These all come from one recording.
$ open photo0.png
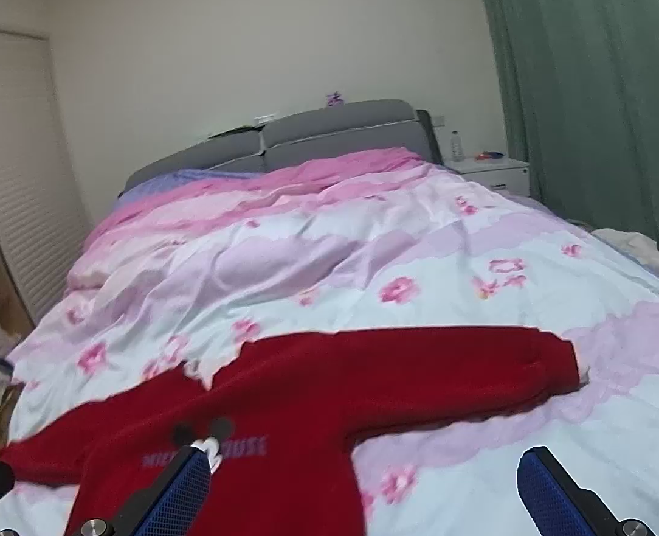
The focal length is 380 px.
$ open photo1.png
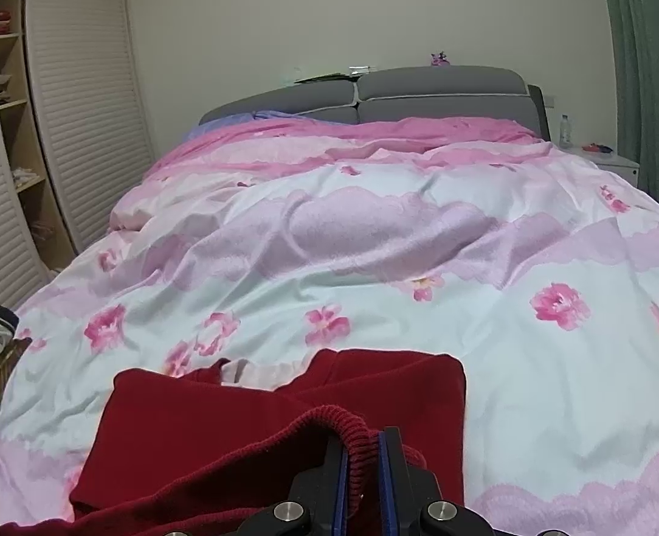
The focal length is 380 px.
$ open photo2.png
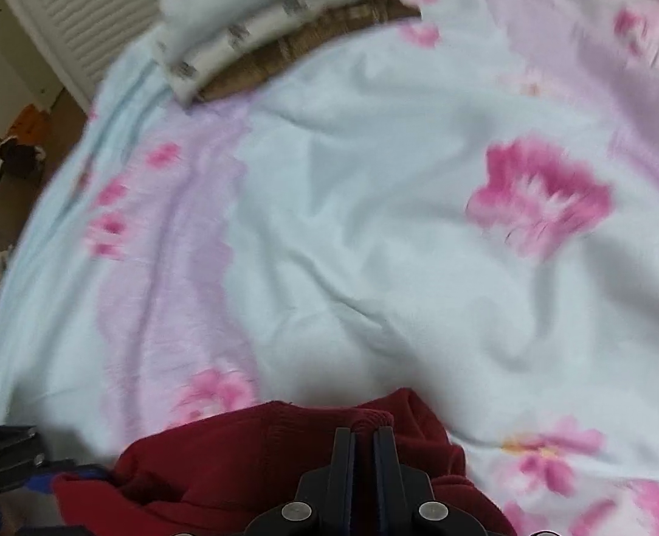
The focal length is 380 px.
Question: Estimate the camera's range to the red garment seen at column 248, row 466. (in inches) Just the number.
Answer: 5.0

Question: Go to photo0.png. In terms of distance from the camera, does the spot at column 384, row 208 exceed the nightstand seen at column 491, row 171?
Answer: No.

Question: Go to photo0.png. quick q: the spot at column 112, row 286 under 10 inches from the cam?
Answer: No.

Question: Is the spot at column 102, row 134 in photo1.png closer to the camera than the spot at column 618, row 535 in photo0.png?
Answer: No.

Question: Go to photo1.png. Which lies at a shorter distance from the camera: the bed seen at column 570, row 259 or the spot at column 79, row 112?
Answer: bed seen at column 570, row 259

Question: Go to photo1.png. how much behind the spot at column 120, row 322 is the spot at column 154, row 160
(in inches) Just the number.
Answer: 73.6

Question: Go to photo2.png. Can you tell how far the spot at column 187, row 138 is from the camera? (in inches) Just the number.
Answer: 12.3

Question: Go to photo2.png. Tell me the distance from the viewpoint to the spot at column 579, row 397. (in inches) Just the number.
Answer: 5.7

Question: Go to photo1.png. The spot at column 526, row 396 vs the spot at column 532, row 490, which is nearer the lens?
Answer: spot at column 532, row 490

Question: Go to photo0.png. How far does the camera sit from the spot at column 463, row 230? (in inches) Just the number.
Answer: 29.3

